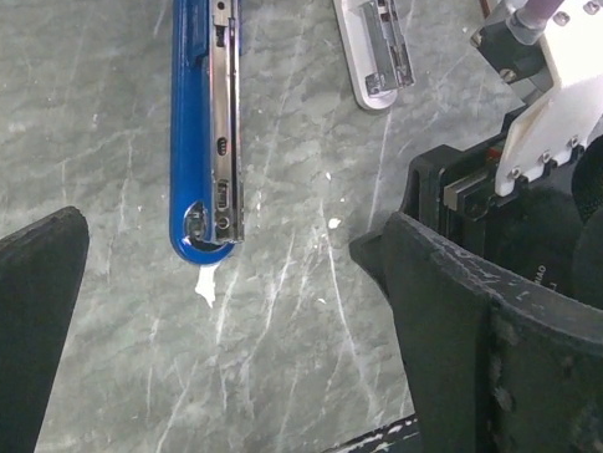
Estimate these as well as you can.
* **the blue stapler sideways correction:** left: 1.8 cm
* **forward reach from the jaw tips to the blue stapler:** 6.3 cm
